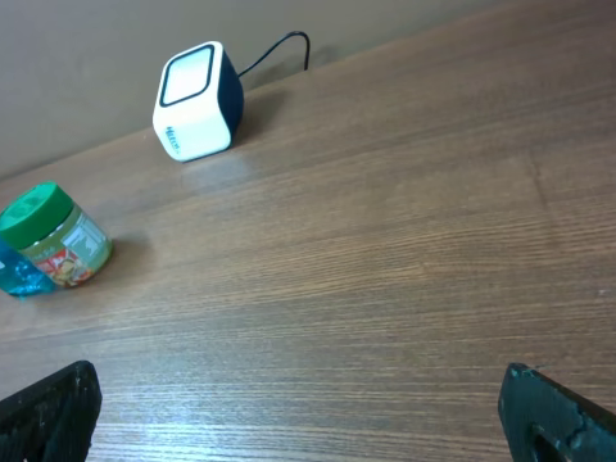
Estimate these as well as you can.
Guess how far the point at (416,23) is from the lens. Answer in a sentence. From the viewpoint of this photo, the point at (416,23) is 52.3 cm away.
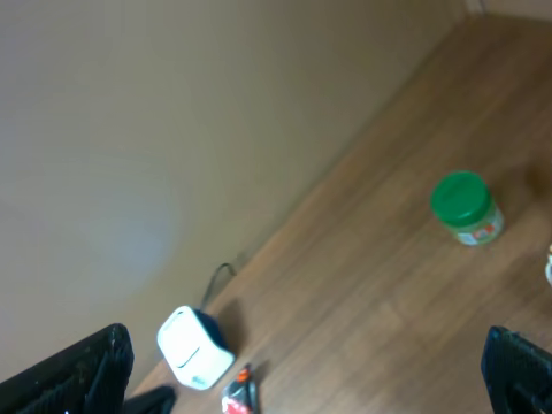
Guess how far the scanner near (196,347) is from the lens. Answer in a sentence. From the viewpoint of this photo, the scanner near (196,347) is 65.1 cm away.
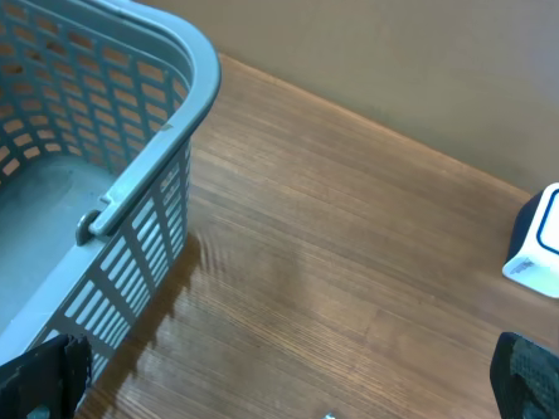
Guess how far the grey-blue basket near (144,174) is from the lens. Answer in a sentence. From the viewpoint of this photo, the grey-blue basket near (144,174) is 24.2 cm away.
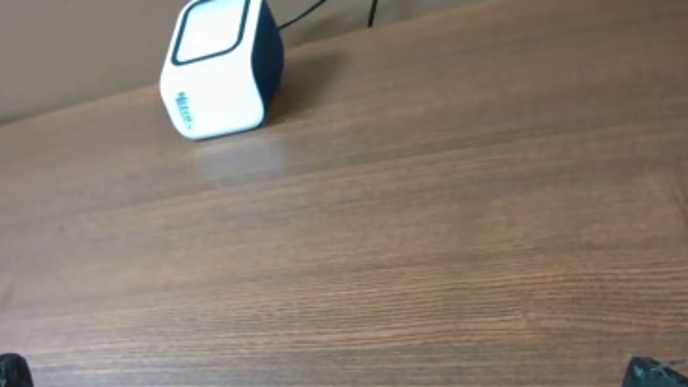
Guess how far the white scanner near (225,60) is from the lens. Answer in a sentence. From the viewpoint of this photo, the white scanner near (225,60) is 48.9 cm away.
